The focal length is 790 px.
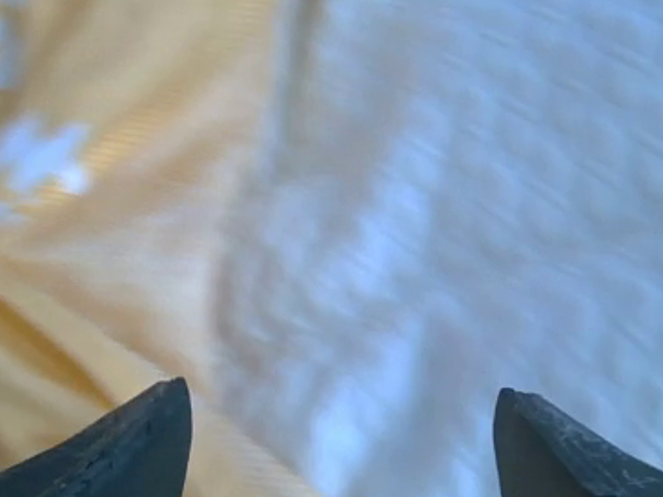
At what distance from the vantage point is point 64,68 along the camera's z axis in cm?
26.0

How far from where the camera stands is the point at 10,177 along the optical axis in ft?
0.79

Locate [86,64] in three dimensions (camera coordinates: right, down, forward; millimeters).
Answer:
(-81, -60, 262)

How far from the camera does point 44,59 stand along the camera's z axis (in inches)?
10.38

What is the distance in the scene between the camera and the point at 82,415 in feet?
0.72

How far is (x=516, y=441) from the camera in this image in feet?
0.44

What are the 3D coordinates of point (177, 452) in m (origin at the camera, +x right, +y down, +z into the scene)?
(-0.029, 0.037, 0.142)

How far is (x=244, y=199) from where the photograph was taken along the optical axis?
28.6cm

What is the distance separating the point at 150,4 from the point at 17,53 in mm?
48

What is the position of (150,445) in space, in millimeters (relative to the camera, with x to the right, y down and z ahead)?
(-29, 31, 122)

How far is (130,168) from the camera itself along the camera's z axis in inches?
10.38

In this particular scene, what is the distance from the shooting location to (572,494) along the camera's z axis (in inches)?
3.84

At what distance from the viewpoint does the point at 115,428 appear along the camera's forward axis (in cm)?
11.7
